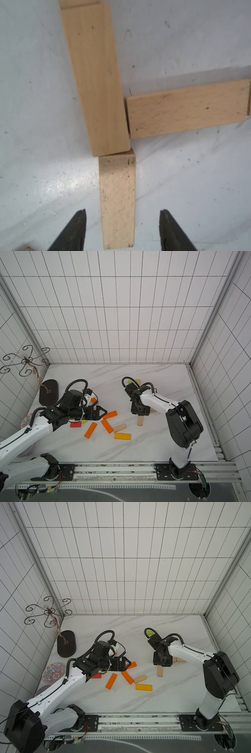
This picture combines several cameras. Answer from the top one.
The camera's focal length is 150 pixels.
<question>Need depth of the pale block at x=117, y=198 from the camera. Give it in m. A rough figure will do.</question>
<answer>0.12</answer>
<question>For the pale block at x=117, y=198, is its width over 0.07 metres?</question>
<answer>no</answer>
